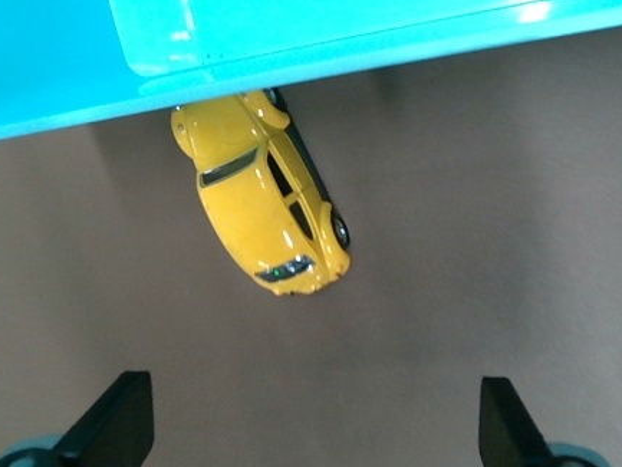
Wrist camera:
what's the in-plane offset to the yellow beetle car from the tool tip's line
1: 23 mm to the right and 49 mm down 2: 23 mm to the right and 49 mm up 3: 23 mm to the left and 49 mm down 4: 23 mm to the left and 49 mm up
Answer: 4
how far away is the yellow beetle car from the camera in this shot
1: 234 mm 2: 142 mm 3: 87 mm 4: 53 mm
Answer: 1
